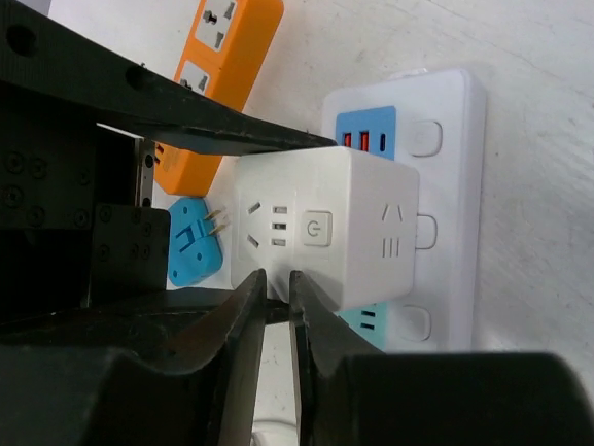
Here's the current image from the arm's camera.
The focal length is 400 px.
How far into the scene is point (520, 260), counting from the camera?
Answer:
19 centimeters.
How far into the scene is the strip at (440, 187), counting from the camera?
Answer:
18 centimeters.
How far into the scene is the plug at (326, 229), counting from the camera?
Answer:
15 centimeters.
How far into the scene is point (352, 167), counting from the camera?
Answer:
14 centimeters.
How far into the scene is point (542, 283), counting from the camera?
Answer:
18 centimeters.
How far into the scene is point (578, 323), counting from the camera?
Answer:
17 centimeters.
